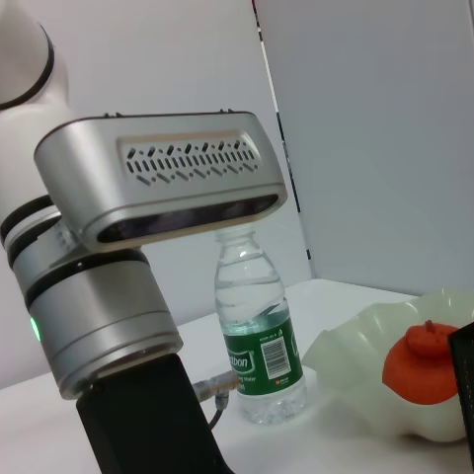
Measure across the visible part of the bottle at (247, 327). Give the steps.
Physical size ≈ 5.7 cm
Opposite edges: (223, 333), (289, 317)
Size in pixels = √((289 − 223)² + (333 − 317)²) = 68 px
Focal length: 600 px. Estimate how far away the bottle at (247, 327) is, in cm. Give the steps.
Distance = focal length × physical size ÷ size in pixels = 600 × 5.7 ÷ 68 = 50.3 cm
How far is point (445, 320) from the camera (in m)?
0.56
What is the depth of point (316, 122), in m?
0.86
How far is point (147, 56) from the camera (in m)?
0.85
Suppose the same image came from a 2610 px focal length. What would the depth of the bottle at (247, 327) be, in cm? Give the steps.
Distance = focal length × physical size ÷ size in pixels = 2610 × 5.7 ÷ 68 = 218.8 cm
